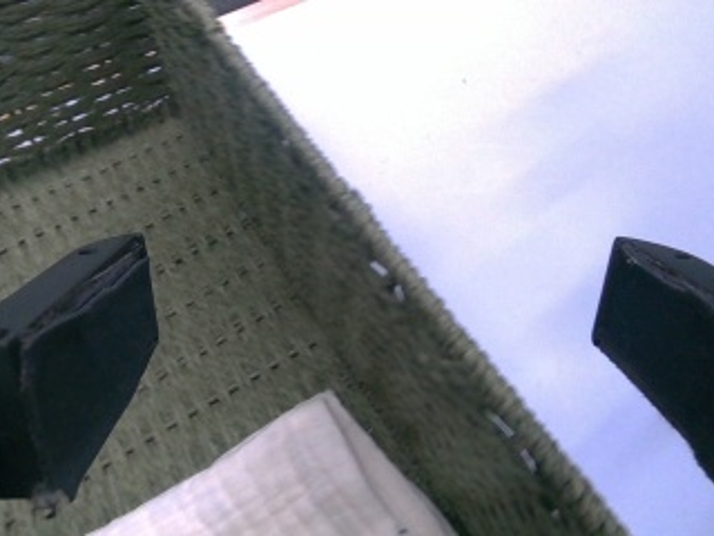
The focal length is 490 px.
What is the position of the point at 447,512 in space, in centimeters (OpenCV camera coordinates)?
(3.7, 10.2, 20.2)

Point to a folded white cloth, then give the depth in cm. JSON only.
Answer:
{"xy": [295, 479], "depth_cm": 18.5}

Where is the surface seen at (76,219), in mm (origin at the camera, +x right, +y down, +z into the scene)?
(-155, -26, 262)

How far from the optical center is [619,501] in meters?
0.216

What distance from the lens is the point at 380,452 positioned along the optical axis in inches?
7.74

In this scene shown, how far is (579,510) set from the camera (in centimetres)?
10.6

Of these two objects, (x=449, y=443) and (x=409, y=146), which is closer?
(x=449, y=443)

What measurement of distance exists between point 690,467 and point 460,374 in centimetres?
17.5

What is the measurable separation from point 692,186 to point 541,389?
0.172 meters

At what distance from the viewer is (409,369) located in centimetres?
15.5

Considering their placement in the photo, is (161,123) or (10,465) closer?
(10,465)

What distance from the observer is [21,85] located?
0.244m

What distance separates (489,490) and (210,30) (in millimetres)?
177

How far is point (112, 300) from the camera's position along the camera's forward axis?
0.256 feet

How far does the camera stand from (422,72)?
33.4 cm

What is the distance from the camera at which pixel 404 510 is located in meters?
0.182
